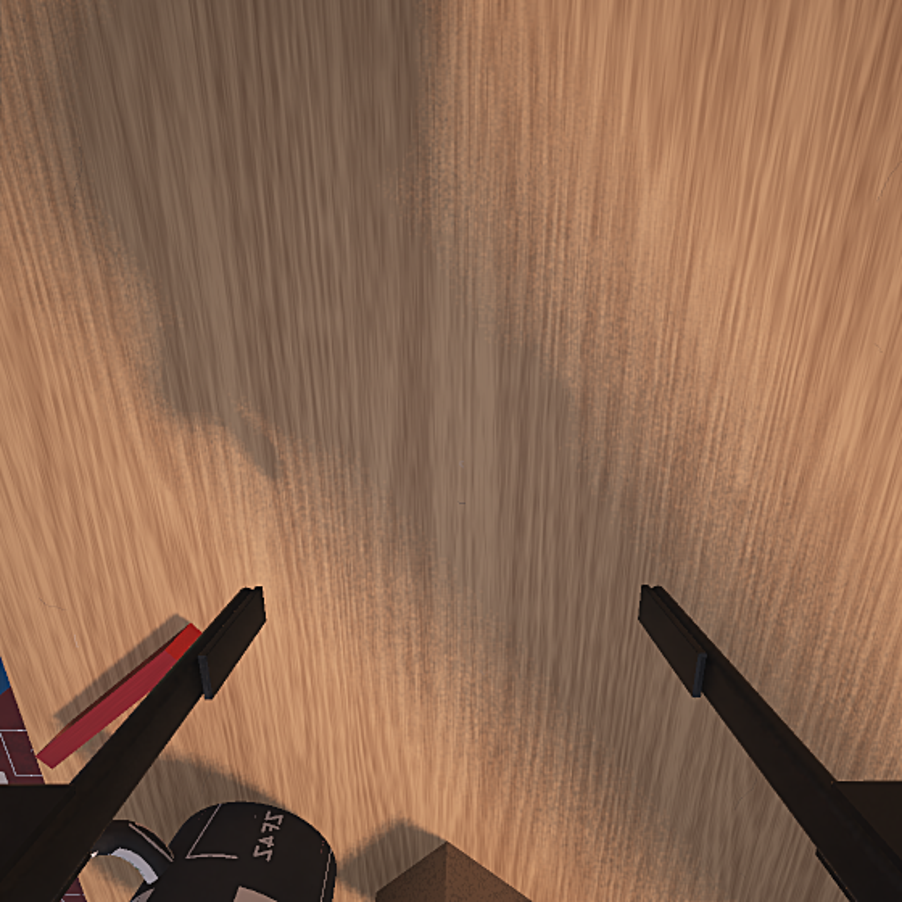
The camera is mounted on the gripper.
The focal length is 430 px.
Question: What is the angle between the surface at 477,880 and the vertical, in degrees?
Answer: 0

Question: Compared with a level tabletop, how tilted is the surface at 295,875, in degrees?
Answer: 84

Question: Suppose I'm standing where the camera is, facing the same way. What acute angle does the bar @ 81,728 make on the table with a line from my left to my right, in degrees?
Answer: 40

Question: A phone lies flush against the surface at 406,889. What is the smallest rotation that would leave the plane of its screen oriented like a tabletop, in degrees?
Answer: 90

